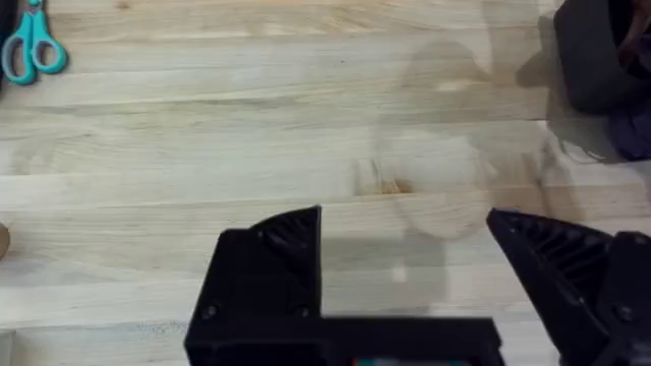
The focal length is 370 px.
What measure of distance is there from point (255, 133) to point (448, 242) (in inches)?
11.04

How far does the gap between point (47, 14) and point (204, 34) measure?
0.23 m

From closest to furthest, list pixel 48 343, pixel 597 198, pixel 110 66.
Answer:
pixel 48 343 < pixel 597 198 < pixel 110 66

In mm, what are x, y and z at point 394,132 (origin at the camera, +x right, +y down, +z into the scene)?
(94, -71, 487)

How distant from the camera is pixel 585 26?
16.54 inches

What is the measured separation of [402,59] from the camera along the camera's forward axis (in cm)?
50.9

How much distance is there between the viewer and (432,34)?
1.700 feet

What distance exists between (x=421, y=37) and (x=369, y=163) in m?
0.20

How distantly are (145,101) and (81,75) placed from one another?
97 millimetres

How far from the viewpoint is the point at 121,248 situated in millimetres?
453

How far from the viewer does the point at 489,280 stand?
44.8 centimetres

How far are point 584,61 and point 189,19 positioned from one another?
1.658ft

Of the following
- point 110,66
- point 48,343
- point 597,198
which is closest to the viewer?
point 48,343

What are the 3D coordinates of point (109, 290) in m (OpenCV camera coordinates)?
(-0.255, 0.124, 0.443)

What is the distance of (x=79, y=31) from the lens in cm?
51.5

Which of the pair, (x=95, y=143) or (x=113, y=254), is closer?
(x=113, y=254)

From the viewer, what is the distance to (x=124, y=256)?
451 millimetres

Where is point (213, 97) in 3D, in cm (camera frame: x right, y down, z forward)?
(-14.7, -12.0, 49.6)

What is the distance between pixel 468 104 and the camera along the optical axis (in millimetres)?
496

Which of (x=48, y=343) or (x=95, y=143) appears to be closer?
(x=48, y=343)

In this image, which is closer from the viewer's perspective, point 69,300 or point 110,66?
point 69,300

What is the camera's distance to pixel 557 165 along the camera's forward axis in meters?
0.48

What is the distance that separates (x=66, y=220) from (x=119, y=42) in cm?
25.0
